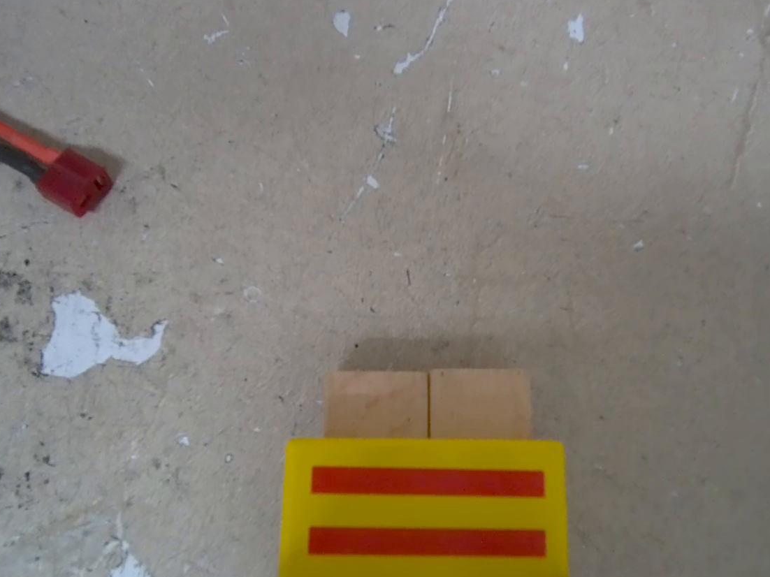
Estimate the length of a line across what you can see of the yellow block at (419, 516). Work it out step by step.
Physical size: about 5.7 cm
Endpoints: (282, 516), (566, 516)
Size in the image = 566 - 282 = 284 px
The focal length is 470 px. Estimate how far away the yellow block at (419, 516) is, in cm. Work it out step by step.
Distance from the camera = focal length * physical size / size in the image = 470 * 5.7 / 284 = 9.4 cm
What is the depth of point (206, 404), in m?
0.123
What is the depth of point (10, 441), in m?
0.119
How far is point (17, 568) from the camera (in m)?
0.116
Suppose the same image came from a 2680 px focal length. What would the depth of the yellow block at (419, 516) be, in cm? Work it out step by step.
Distance from the camera = focal length * physical size / size in the image = 2680 * 5.7 / 284 = 53.8 cm
